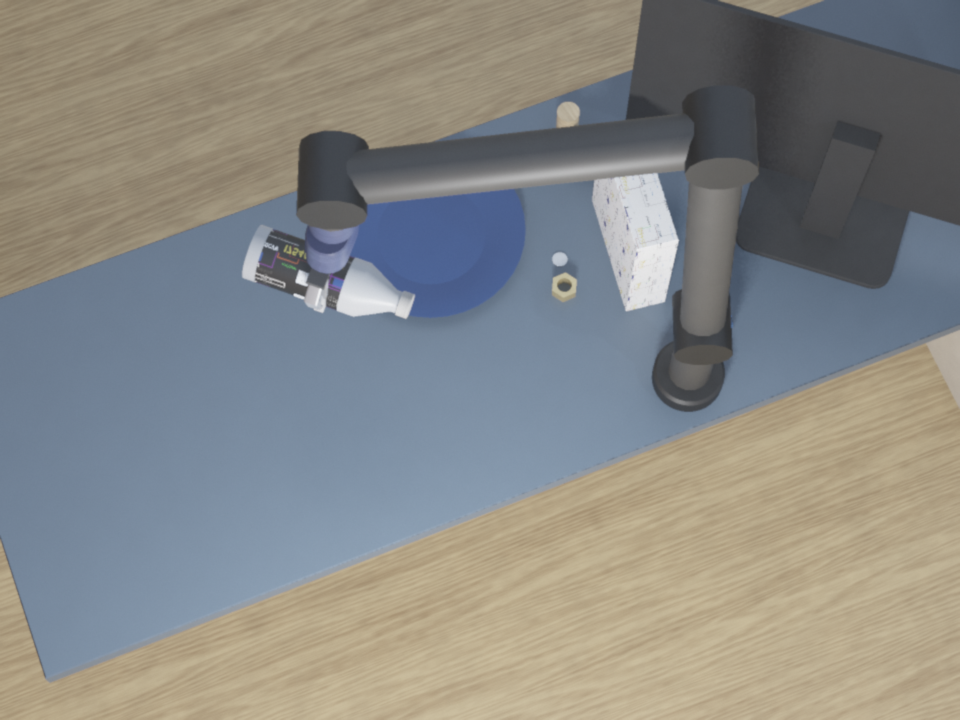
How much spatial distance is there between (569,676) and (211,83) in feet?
4.34

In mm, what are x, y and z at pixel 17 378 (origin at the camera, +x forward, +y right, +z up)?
(2574, -622, -25)

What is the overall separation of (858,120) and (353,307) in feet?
2.22

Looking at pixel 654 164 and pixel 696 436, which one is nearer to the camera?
pixel 654 164

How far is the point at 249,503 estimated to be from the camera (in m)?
2.51

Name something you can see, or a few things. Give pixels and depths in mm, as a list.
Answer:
- bottle (345, 285): 2207 mm
- cylinder (567, 115): 2652 mm

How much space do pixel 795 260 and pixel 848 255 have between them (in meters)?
0.07

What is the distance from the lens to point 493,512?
3.37 m

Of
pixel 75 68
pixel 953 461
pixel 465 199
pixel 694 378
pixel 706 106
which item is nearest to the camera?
pixel 706 106

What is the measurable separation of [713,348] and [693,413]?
22.4 cm

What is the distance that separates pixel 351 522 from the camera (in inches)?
98.49

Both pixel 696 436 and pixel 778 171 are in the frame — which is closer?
pixel 778 171

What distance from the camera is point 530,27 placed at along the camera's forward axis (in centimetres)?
370.2

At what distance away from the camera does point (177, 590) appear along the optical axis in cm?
247.2

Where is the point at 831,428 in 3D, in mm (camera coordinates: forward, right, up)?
(3418, 628, -122)

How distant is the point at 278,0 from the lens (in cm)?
372.6

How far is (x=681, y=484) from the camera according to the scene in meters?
3.38

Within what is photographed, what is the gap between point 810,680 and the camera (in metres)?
3.26
